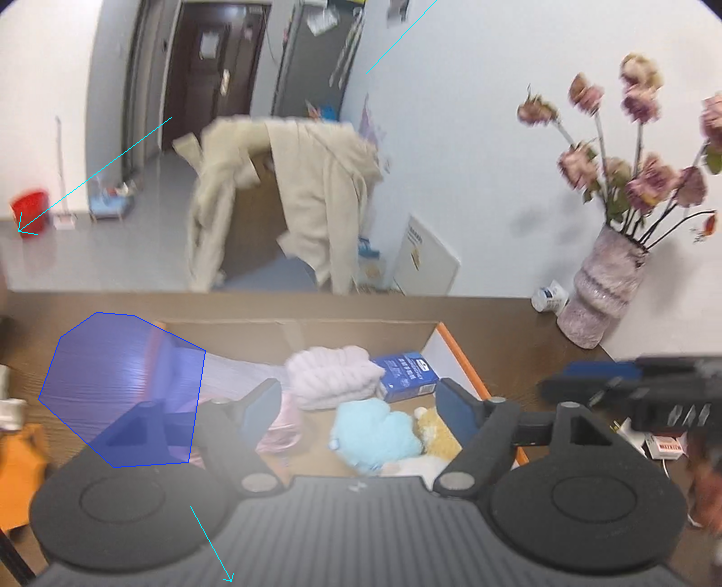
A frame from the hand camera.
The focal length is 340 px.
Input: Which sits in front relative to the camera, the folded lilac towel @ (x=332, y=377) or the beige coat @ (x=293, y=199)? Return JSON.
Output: {"value": "folded lilac towel"}
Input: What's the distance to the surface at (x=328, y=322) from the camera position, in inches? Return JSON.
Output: {"value_in": 15}
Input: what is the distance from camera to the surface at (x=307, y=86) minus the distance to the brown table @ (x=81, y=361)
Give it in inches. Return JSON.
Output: {"value_in": 79}
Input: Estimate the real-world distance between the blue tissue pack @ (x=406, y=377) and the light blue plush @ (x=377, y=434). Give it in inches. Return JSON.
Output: {"value_in": 4}
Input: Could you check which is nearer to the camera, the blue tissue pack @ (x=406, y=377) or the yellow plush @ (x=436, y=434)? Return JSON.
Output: {"value": "yellow plush"}
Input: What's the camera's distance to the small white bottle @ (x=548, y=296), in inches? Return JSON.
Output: {"value_in": 25}
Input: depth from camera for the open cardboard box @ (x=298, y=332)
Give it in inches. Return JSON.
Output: {"value_in": 14}
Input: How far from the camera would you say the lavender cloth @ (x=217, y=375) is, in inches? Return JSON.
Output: {"value_in": 12}
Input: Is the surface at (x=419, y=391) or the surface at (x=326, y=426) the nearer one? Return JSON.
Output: {"value": "surface at (x=326, y=426)"}
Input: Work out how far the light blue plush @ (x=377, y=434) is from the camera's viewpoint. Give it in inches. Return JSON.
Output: {"value_in": 12}
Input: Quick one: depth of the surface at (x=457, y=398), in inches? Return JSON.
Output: {"value_in": 5}
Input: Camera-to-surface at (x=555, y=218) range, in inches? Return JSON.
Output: {"value_in": 29}
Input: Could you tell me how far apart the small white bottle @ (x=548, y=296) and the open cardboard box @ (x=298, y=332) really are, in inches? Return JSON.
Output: {"value_in": 21}
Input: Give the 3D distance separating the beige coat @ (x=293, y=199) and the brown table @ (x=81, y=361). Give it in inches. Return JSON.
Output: {"value_in": 28}
